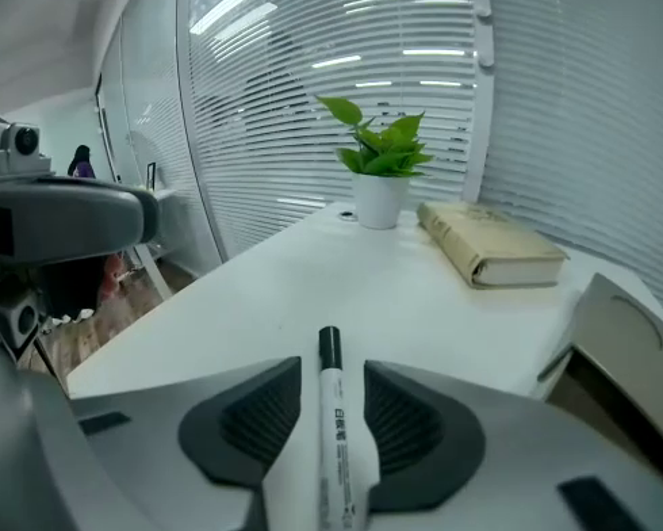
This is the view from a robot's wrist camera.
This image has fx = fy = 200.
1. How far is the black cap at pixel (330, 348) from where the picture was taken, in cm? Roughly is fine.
around 15 cm
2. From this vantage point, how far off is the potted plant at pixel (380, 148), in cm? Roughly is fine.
around 30 cm
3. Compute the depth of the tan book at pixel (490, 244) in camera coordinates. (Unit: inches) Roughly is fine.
around 8 in
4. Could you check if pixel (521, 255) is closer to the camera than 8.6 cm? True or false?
false
